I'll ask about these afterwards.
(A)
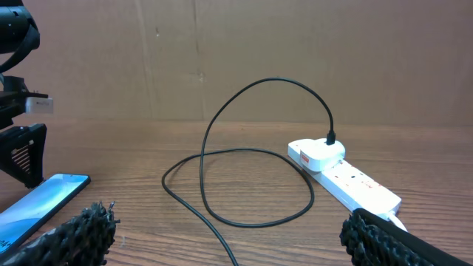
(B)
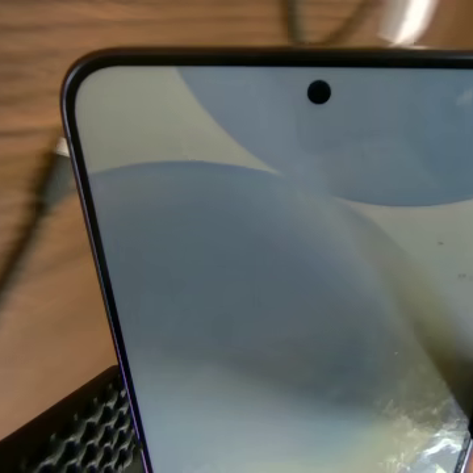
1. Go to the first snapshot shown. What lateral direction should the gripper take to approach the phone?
Left.
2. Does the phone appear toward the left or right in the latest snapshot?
Right.
